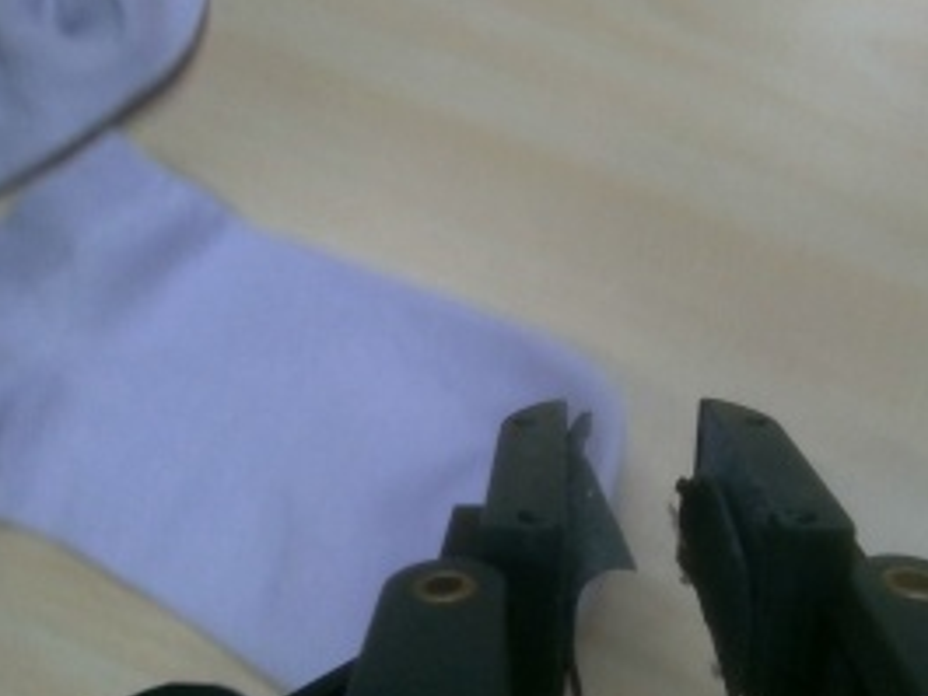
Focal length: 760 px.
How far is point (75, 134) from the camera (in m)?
0.193
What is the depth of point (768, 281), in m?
0.161
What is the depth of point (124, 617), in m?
0.150
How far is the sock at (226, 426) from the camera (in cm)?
16.1
